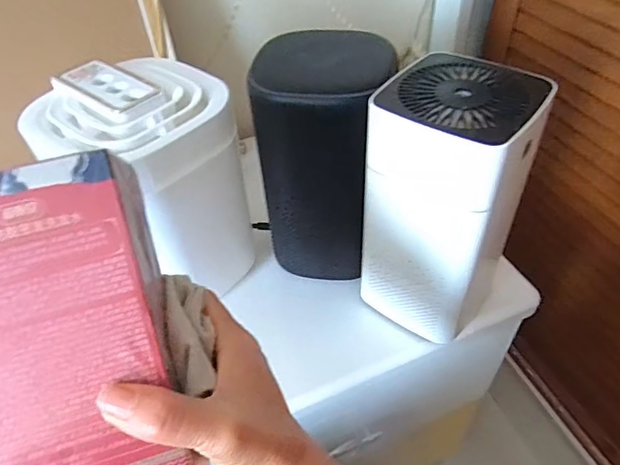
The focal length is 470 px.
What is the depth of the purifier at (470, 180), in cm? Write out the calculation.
Edges: (478, 57), (390, 320)
Real span ≈ 22.4 cm
Span in the image = √((478 − 390)² + (320 − 57)²) = 277 px
Distance from the camera = focal length × real span ÷ span in the image = 470 × 22.4 ÷ 277 = 38.0 cm
